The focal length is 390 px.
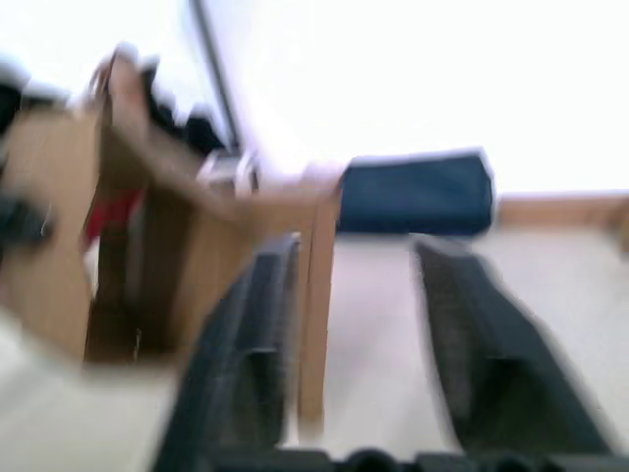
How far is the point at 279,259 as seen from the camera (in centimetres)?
8.4

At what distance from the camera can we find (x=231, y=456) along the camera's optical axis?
56 mm

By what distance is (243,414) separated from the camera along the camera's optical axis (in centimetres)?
7.0

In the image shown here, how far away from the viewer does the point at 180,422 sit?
0.198 ft

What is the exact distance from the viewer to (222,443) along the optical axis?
0.060 meters

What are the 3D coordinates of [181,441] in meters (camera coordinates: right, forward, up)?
(-0.020, 0.057, -0.031)

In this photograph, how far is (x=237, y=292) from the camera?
0.075 metres

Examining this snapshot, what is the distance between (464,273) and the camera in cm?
7.7

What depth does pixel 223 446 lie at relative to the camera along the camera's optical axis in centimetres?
5.9

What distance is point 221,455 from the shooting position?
57 millimetres
